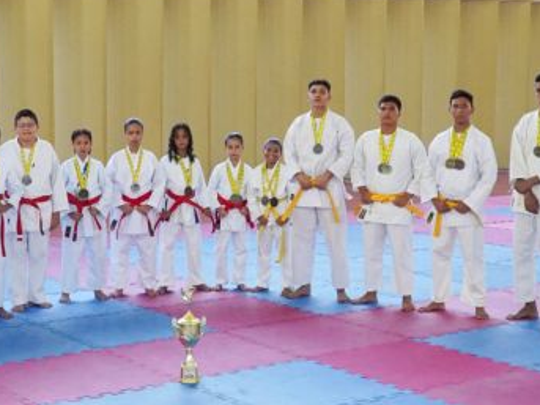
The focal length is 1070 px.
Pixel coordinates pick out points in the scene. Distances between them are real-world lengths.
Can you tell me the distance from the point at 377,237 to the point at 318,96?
4.27 ft

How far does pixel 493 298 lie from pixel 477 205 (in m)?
1.18

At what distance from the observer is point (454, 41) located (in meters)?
20.4

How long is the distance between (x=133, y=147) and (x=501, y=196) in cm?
983

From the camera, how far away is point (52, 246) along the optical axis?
481 inches

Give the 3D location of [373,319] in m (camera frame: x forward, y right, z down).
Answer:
(8.59, 0.84, 0.94)

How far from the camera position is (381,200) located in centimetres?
905

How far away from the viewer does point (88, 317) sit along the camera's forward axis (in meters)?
8.56

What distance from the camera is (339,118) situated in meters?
9.52

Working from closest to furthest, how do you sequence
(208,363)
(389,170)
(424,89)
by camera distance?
(208,363), (389,170), (424,89)

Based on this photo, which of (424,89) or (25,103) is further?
(424,89)

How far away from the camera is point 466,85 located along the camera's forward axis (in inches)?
825

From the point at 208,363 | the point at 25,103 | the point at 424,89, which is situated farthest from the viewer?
the point at 424,89

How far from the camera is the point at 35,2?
15714 millimetres

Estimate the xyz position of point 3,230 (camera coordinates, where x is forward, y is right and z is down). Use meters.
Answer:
(8.49, -2.11, 0.22)

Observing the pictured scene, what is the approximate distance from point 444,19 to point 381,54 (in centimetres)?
187

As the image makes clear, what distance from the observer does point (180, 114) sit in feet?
56.9

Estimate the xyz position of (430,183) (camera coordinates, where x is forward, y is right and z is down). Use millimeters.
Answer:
(8946, 1347, -159)

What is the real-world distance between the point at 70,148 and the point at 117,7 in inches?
92.4

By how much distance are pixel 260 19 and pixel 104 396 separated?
502 inches

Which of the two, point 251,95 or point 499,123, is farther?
point 499,123

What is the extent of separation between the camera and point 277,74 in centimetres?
1833

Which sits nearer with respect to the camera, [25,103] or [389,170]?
[389,170]
